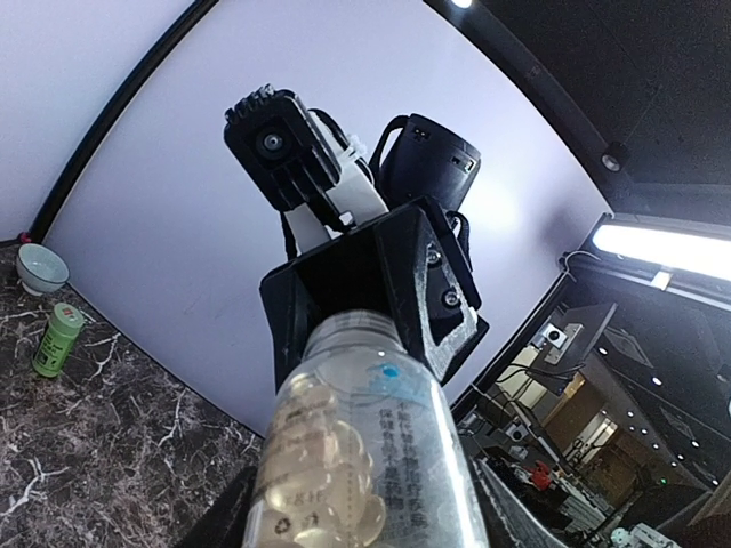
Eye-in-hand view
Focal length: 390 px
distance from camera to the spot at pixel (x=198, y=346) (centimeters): 77.8
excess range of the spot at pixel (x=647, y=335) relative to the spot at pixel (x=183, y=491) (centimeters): 353.6
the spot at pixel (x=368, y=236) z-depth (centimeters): 17.2
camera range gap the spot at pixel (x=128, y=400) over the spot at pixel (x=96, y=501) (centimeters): 20.6
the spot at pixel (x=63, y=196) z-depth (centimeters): 67.1
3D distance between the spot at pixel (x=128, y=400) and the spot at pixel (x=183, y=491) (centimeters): 18.3
